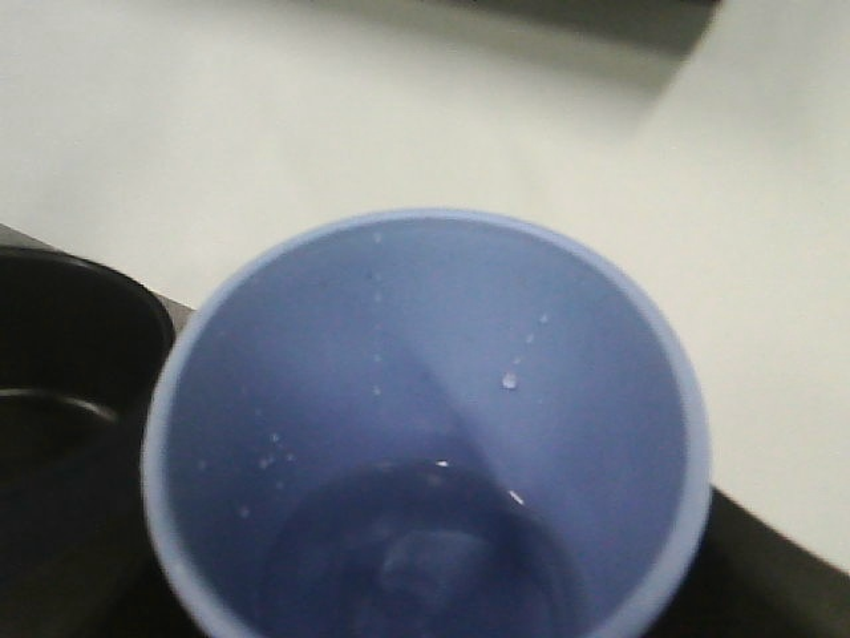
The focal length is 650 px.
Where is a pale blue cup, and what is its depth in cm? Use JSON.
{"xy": [426, 425], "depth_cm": 14.0}
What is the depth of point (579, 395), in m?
0.12
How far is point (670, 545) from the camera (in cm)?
8.1
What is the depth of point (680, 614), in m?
0.07
